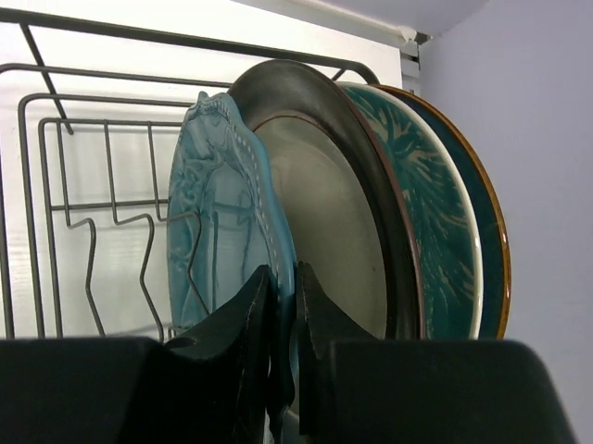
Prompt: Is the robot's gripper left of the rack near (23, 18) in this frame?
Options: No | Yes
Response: No

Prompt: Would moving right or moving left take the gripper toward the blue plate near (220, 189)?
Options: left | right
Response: left

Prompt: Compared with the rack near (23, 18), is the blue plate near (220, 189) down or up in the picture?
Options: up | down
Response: down

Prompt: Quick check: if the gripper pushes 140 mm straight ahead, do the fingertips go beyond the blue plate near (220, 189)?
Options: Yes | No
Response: Yes

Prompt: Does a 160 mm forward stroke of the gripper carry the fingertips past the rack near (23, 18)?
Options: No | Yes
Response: Yes

